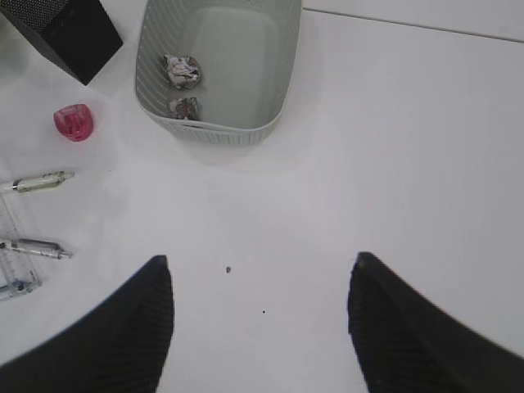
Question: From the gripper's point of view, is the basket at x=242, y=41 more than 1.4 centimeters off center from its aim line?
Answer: yes

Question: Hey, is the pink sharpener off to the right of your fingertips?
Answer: no

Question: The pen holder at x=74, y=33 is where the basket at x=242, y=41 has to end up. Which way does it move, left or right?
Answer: left

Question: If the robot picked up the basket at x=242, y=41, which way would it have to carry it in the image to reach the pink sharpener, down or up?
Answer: down

